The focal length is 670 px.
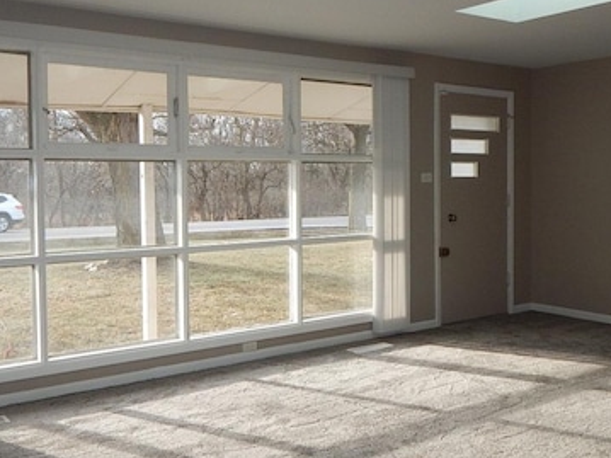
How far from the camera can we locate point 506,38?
532cm

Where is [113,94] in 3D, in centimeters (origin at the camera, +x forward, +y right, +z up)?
(459, -132, 93)

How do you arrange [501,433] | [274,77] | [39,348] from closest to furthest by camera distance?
[501,433] → [39,348] → [274,77]

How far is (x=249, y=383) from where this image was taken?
459cm

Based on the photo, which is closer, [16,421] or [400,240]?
[16,421]

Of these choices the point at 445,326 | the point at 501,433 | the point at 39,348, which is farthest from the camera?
the point at 445,326

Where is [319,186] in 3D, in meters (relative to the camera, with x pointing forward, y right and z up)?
(5.62, 0.11, 0.36)

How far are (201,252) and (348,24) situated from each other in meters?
1.98

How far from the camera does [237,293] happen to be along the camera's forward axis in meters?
5.27

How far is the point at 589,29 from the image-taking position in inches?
197

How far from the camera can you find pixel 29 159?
425 cm

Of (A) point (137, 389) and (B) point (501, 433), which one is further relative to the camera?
(A) point (137, 389)

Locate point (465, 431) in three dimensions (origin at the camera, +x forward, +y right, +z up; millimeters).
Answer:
(3720, 875, -1104)

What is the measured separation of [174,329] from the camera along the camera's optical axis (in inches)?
194

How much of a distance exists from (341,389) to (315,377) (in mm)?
309

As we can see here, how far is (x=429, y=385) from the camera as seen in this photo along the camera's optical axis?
4.52m

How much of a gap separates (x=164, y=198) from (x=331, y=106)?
1691 mm

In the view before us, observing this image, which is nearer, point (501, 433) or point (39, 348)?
point (501, 433)

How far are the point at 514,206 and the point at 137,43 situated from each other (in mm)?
4143

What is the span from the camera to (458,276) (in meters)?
6.47

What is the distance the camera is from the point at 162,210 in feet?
15.9

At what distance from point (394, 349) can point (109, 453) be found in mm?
2638

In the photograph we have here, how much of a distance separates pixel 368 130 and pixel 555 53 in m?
1.85
